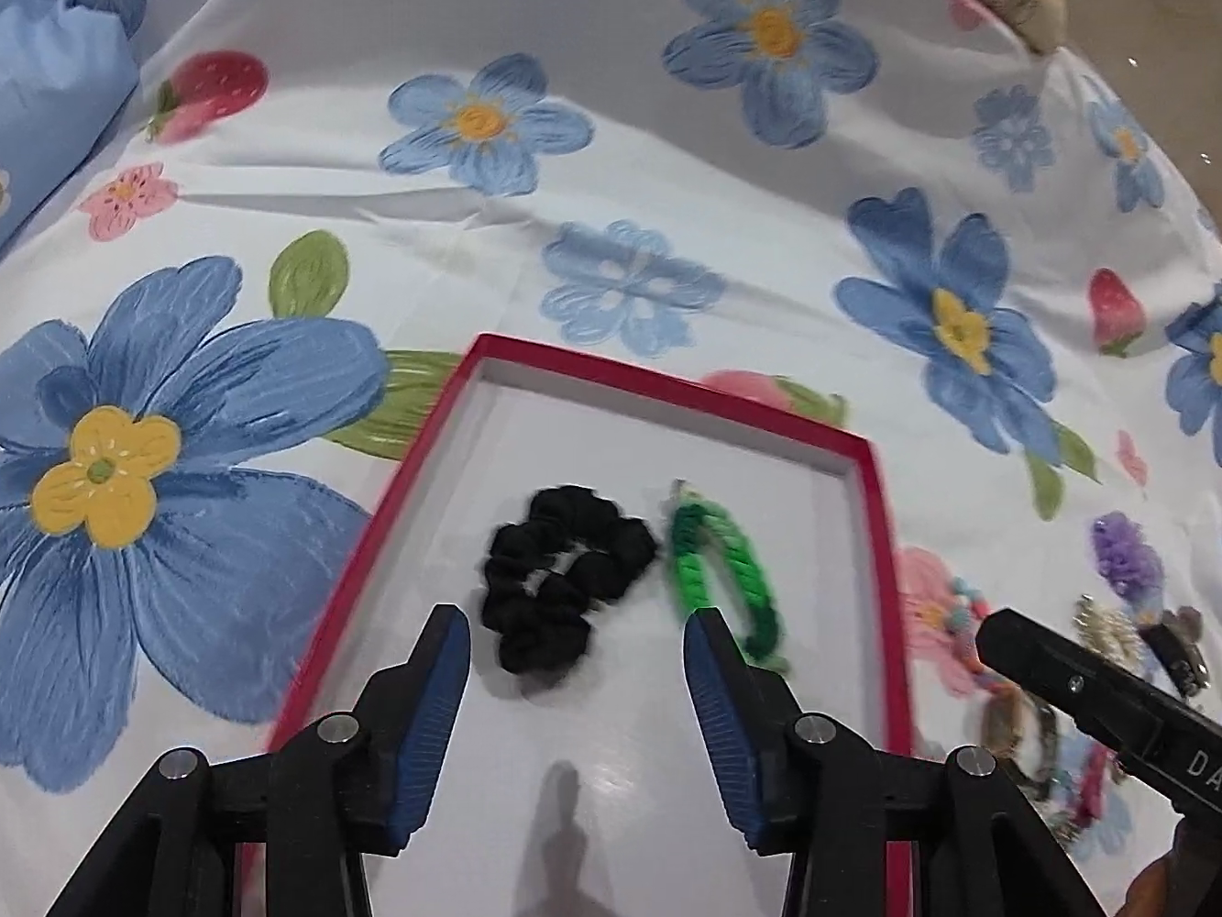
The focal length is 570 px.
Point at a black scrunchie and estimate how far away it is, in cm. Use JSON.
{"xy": [544, 630], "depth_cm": 18.9}
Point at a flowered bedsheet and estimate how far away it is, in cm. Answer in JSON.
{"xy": [686, 126], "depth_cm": 35.4}
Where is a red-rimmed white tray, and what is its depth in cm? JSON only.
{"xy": [579, 908], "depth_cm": 14.3}
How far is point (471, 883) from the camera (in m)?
0.143
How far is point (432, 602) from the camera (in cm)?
20.4
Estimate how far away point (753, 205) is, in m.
0.379
